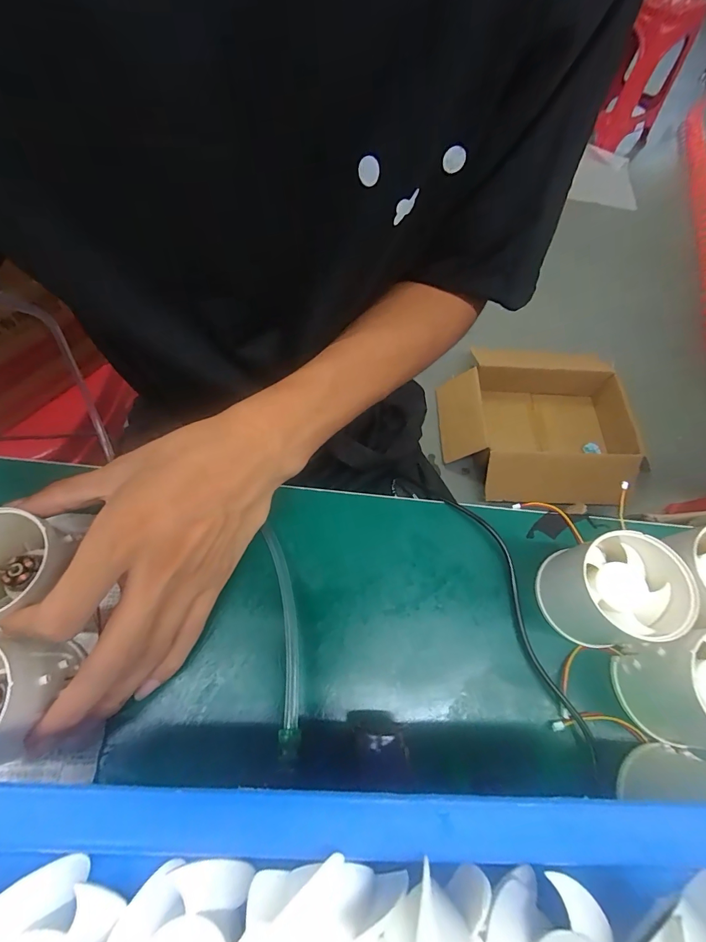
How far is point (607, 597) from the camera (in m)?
0.182
